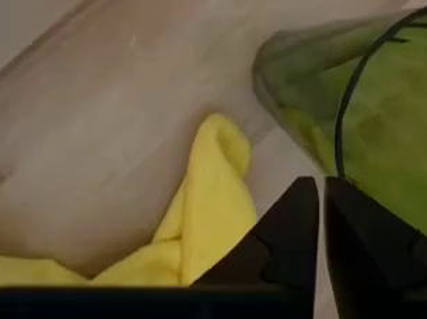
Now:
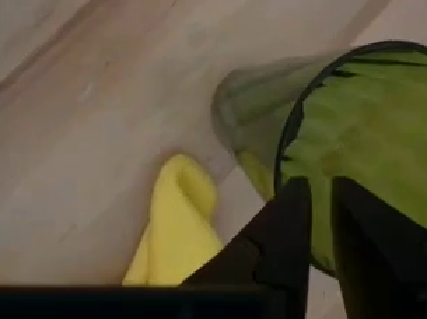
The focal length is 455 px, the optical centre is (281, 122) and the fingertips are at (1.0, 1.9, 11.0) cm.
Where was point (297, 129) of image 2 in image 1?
[354, 86]
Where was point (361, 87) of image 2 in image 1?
[408, 54]
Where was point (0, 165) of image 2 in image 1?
[46, 109]
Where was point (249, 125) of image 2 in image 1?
[299, 83]
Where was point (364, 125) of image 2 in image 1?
[407, 92]
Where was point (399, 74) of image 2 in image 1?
out of view
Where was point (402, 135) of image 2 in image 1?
out of view
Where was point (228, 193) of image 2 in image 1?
[263, 154]
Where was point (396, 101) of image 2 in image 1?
out of view
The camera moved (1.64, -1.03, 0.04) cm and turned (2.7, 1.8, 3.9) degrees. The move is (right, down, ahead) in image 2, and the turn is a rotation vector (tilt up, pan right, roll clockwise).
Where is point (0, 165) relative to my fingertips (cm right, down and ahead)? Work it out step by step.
Match in image 1: (46, 109)
Lens distortion: small
Corrected for the turn = (46, 109) rotated by (-2.7, -1.8, -3.9) degrees = (28, 147)
Parallax in x = 28 − 0 = 28 px
Pixels from centre = 28 − 281 = -253 px
Depth = (focal length × move right − pixels from centre × move ahead) ÷ parallax = (455 × 1.64 − (-253) × 0.04) ÷ 28 = (746.2 − (-10.12)) ÷ 28 = 756.32 ÷ 28 = 27.0 cm
Right of the camera ≈ -16.9 cm
Down from the camera ≈ 2.6 cm
Offset = (right, down, depth) − fingertips = (-16.9, 2.6, 27.0) − (1.0, 1.9, 11.0) = (-17.9, 0.7, 16.0) cm
Would the fingertips close on that exact spot? no
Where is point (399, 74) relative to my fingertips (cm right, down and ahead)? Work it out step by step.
Match in image 1: out of view, so can't triangulate
Estimated depth ≈ 18.8 cm
Right of the camera = (x − centre x) × depth ÷ focal length = (399 − 281) × 18.8 ÷ 455 = 4.9 cm
Down from the camera = (y − centre y) × depth ÷ focal length = (74 − 122) × 18.8 ÷ 455 = -2.0 cm
Offset = (right, down, depth) − fingertips = (4.9, -2.0, 18.8) − (1.0, 1.9, 11.0) = (3.9, -3.9, 7.8) cm
Would the fingertips close on that exact spot? no
